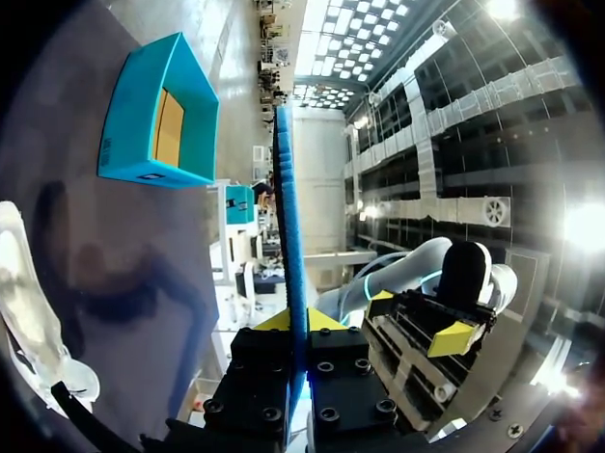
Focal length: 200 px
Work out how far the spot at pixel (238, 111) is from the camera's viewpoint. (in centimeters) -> 449 centimeters.
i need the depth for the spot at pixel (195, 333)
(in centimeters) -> 62 centimeters.
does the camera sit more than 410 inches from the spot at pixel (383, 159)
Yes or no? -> No.
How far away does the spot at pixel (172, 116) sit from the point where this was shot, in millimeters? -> 469 millimeters.
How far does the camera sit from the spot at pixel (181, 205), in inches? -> 24 inches.
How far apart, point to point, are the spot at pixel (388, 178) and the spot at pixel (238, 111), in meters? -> 5.32 meters.
